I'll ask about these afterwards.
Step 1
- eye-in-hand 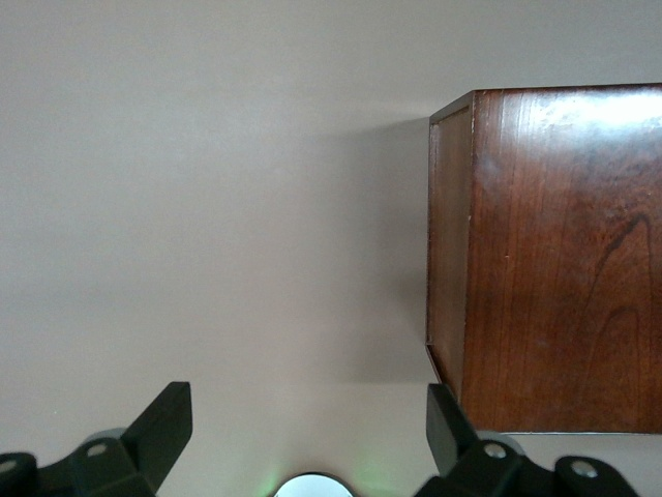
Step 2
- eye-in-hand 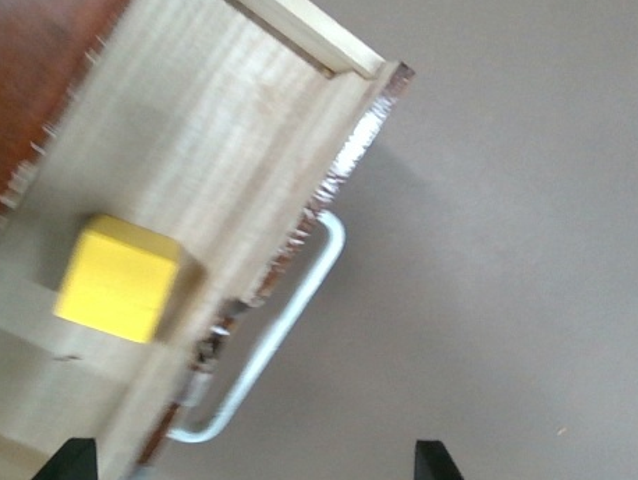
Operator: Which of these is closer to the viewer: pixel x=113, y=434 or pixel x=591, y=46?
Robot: pixel x=113, y=434
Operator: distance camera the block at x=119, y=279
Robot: 0.271 m
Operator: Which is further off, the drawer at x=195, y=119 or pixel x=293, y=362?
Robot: pixel x=293, y=362
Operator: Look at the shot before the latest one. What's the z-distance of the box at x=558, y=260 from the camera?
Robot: 0.378 m
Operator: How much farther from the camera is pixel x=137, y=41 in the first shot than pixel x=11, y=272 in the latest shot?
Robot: 0.252 m
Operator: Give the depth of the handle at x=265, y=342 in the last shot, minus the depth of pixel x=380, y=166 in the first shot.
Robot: -0.260 m
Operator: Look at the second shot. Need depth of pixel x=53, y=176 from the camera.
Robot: 0.297 m
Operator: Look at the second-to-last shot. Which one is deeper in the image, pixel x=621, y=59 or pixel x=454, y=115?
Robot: pixel x=621, y=59
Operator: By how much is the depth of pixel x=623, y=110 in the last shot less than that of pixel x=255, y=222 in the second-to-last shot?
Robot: 0.101 m
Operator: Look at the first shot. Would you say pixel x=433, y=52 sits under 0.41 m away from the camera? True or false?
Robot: false
